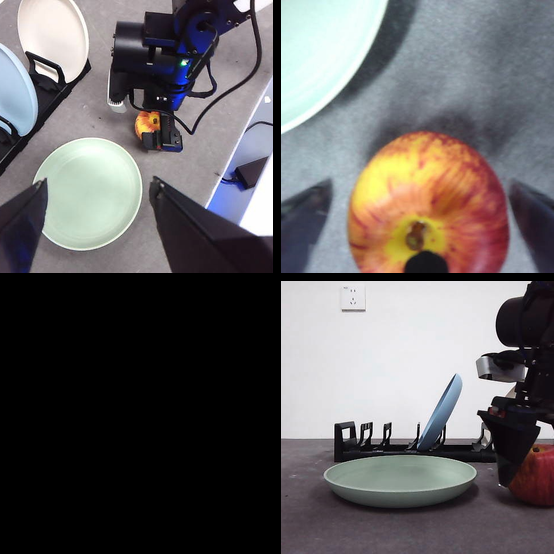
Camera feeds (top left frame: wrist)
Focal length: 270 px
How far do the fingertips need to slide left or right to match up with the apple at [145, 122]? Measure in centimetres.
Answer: Right: 8.1 cm.
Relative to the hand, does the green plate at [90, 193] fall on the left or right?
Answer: Left.
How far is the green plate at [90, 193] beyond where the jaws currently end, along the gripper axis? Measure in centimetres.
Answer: 30.0 cm.
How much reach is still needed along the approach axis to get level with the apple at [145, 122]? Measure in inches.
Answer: 13.0 in.
